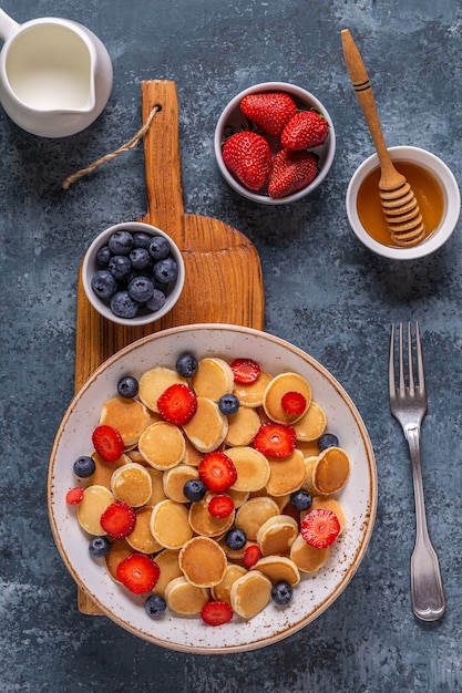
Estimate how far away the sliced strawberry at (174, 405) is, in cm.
103.8
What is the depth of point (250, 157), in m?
1.055
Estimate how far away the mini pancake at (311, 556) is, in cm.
104.4
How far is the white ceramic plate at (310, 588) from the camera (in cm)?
104.7
